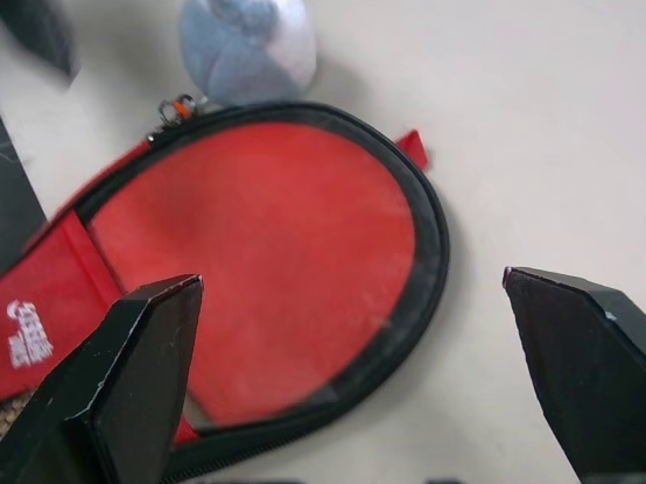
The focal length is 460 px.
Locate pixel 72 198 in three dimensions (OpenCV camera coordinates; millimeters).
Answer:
(-133, -23, 238)

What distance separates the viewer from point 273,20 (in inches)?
9.25

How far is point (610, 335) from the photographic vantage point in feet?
0.231

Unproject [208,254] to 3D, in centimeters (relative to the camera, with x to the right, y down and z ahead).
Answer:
(-5.6, 0.6, 22.3)

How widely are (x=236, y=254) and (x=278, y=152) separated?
65 mm

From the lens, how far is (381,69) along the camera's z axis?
0.929 feet

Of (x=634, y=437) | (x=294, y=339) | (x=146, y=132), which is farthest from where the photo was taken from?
(x=146, y=132)

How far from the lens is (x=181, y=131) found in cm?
25.9

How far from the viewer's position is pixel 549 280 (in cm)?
8.9

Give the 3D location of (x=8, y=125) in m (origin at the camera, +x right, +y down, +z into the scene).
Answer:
(-0.190, -0.071, 0.266)

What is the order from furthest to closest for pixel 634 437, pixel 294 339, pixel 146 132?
1. pixel 146 132
2. pixel 294 339
3. pixel 634 437

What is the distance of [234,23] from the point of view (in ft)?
0.753

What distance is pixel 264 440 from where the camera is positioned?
0.619 ft

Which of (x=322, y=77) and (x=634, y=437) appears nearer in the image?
(x=634, y=437)

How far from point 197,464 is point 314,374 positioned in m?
0.059

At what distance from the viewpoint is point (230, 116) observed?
0.265 meters

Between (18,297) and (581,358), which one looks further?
(18,297)

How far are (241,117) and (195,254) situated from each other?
3.57 inches

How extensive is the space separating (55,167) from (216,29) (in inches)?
4.72

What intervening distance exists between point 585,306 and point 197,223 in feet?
0.622

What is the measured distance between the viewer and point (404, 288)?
0.701ft

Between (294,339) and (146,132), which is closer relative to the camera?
(294,339)
